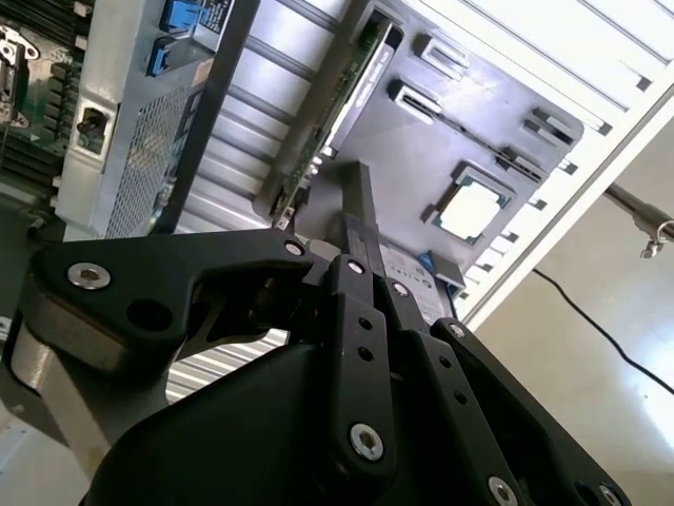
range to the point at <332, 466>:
57 millimeters
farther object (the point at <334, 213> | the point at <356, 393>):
the point at <334, 213>
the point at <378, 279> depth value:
127 millimeters
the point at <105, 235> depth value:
242 millimeters
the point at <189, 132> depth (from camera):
332 millimeters
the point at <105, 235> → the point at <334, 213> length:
196 millimeters
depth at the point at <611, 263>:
1411 millimeters
